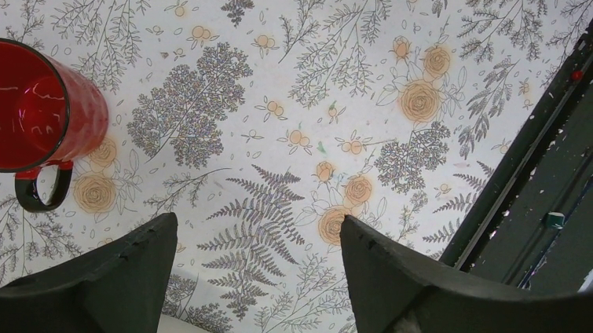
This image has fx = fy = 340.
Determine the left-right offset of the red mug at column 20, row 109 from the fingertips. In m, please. left: 0.211
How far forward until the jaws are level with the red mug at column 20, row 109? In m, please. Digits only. 0.155
